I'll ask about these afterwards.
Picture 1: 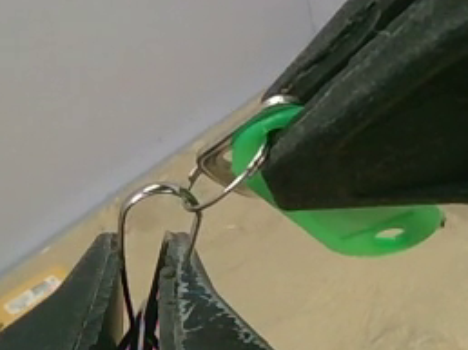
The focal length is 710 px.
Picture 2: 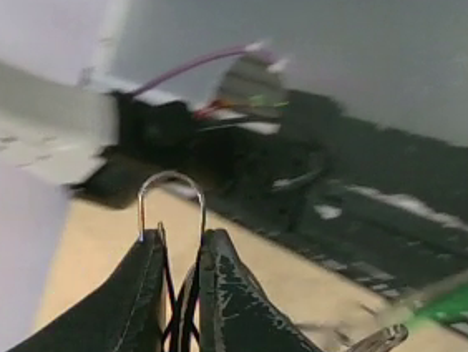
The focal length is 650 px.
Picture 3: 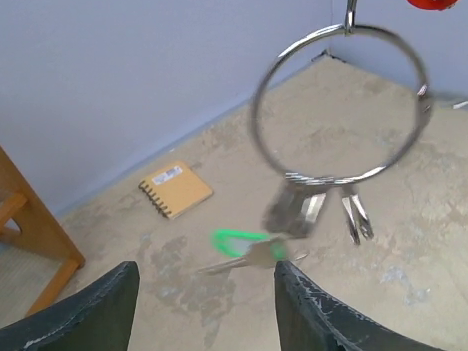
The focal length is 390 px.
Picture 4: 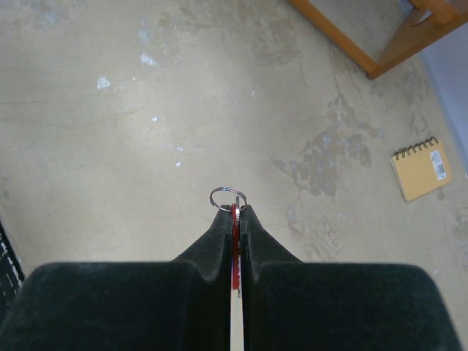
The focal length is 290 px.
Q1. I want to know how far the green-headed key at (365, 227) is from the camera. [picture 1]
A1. About 133mm.

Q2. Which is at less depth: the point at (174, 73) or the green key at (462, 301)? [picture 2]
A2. The green key at (462, 301).

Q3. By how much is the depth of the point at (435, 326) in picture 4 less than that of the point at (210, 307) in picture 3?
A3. 445mm.

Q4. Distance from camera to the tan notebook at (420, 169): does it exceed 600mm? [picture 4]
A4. No.

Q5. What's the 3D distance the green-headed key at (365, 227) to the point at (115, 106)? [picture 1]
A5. About 633mm.

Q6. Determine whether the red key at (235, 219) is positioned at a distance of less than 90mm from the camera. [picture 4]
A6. No.

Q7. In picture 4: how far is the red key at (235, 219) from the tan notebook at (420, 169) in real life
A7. About 483mm.

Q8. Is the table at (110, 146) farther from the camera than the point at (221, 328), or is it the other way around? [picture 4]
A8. The table at (110, 146).

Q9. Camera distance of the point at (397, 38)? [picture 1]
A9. About 88mm.

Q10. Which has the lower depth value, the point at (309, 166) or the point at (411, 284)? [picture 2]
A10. The point at (411, 284).

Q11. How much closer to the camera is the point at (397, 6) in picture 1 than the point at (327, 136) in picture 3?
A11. 583mm.

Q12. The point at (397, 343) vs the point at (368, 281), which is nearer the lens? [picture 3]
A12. The point at (397, 343).

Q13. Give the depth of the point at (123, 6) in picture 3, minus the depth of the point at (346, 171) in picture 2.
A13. 84mm.

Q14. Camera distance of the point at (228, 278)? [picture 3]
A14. About 502mm.

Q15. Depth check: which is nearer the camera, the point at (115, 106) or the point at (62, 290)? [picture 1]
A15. The point at (62, 290).

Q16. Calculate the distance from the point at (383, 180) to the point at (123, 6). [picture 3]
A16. About 460mm.

